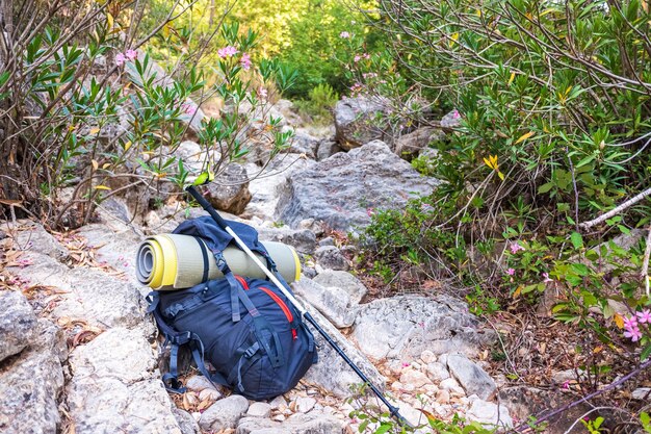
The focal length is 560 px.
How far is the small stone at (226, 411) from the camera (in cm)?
263.5
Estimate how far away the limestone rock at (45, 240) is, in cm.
347.5
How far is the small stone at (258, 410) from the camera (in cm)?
276.6
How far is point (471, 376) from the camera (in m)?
3.303
